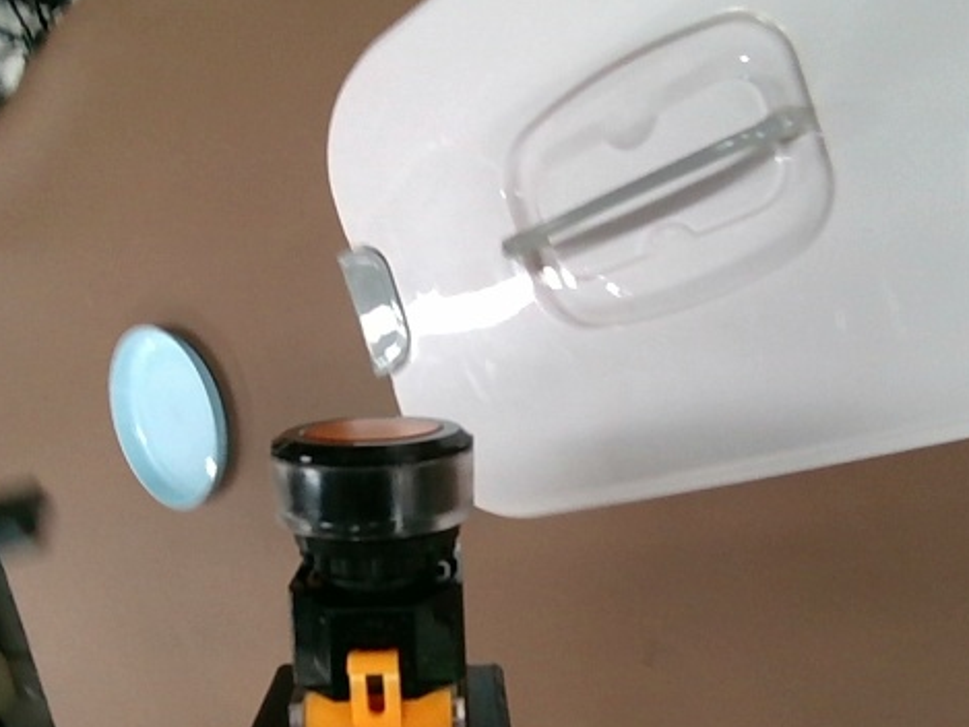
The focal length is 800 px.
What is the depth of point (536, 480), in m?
0.379
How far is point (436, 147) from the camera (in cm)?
36.7
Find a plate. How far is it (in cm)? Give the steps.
Pixel: (168, 407)
Edge pixels: (146, 324), (192, 509)
Size in pixels = √((192 − 146)² + (509 − 324)²) = 191 px
True size ≈ 19.2 cm
Depth = focal length × true size / size in pixels = 800 × 19.2 / 191 = 80.4 cm
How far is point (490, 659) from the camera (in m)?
0.619
